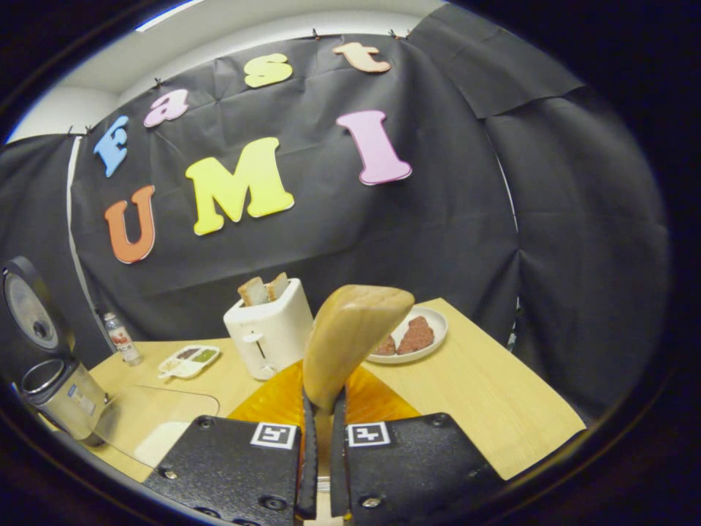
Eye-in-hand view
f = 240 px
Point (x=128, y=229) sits 60 cm from the camera.
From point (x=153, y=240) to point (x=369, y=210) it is 76 cm.
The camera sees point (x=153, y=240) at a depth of 62 cm.
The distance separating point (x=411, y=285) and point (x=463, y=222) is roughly 29 cm.
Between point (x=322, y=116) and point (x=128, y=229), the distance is 89 cm.
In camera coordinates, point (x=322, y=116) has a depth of 64 cm.
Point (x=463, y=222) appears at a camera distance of 68 cm.
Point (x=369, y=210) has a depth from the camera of 66 cm.
